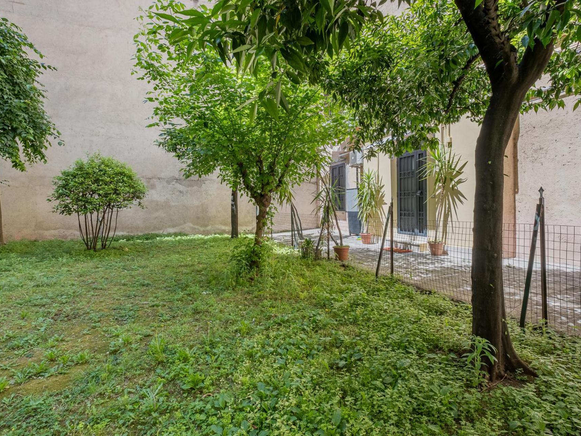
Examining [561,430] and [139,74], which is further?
[139,74]

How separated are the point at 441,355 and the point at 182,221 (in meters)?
9.38

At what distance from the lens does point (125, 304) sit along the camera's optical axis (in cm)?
329

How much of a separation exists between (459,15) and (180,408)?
400 cm

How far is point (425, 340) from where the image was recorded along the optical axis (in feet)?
7.92

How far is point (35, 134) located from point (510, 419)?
8.06 metres

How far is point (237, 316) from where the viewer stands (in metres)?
2.96

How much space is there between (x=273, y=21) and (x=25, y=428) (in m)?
2.39

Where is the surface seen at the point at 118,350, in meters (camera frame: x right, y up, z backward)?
(-1.47, -1.13, -2.31)

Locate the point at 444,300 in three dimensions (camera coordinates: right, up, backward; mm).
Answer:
(1811, -977, -3337)

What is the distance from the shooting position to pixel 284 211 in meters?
11.9

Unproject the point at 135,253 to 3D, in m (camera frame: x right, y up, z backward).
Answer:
(-3.67, -0.84, -6.39)

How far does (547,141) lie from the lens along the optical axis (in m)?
4.95

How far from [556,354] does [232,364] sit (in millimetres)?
2530

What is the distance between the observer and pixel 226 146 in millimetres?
3808

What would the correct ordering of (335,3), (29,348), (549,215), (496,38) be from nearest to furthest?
(335,3)
(496,38)
(29,348)
(549,215)

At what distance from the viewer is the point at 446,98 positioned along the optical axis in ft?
8.81

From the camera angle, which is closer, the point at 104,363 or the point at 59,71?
the point at 104,363

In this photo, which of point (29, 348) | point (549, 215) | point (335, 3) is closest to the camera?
point (335, 3)

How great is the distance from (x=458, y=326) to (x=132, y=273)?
15.6ft

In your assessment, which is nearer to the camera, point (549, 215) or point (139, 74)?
point (549, 215)

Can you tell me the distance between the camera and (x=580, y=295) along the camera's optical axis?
360cm

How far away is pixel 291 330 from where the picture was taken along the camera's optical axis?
8.72ft
